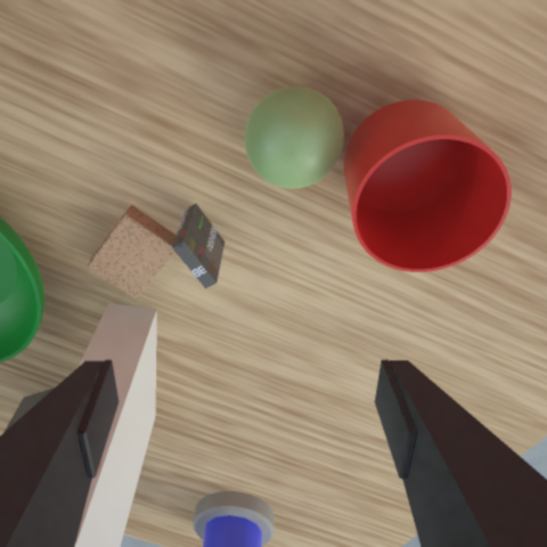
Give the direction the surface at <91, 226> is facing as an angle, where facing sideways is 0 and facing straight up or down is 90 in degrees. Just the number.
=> 90
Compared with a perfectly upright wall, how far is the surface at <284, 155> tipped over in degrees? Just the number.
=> 80
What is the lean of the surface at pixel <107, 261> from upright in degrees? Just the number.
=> 90
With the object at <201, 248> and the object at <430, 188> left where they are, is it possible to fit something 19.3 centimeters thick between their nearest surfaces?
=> No
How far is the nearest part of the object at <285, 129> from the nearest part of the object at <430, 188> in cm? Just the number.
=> 0.8
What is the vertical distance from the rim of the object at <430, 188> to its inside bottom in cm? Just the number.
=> 6.7
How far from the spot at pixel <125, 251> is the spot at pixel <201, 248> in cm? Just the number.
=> 6.5
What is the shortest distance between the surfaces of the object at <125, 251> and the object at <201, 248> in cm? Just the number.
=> 1.7
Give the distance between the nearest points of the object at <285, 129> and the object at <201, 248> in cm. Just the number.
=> 5.7
